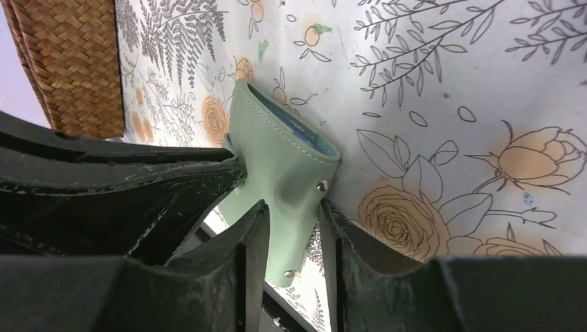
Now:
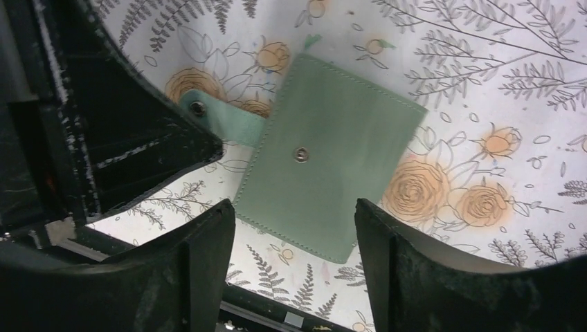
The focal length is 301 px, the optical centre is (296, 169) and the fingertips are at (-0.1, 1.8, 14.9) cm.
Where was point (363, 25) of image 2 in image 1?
[296, 13]
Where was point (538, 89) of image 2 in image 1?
out of view
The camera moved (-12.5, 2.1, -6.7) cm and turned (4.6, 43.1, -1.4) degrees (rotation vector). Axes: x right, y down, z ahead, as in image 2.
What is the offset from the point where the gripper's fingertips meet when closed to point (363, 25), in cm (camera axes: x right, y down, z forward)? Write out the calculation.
In image 1: (296, 13)
Lens distortion: small
Corrected for the turn = (296, 13) rotated by (-4.6, -43.1, 1.4) degrees = (27, -8)
Disparity in x = 27 - 363 = -336 px
Pixels from centre = 27 - 296 = -269 px
Depth = (focal length * move right - pixels from centre * move ahead) / disparity = (301 * (-12.5) - (-269) * (-6.7)) / (-336) = (-3762.5 - 1802.3) / (-336) = -5564.8 / (-336) = 16.6 cm
Right of the camera = (x - centre x) * depth / focal length = (363 - 296) * 16.6 / 301 = 3.7 cm
Down from the camera = (y - centre y) * depth / focal length = (25 - 169) * 16.6 / 301 = -7.9 cm
Offset = (right, down, depth) - fingertips = (3.7, -7.9, 16.6) - (-0.1, 1.8, 14.9) = (3.8, -9.7, 1.7) cm
Between the fingers? no
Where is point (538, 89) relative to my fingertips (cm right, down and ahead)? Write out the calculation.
In image 1: out of view, so can't triangulate
Estimated depth ~ 16.2 cm
Right of the camera ~ 13.3 cm
Down from the camera ~ -4.4 cm
Offset = (right, down, depth) - fingertips = (13.3, -4.4, 16.2) - (-0.1, 1.8, 14.9) = (13.4, -6.2, 1.3) cm
Between the fingers? no
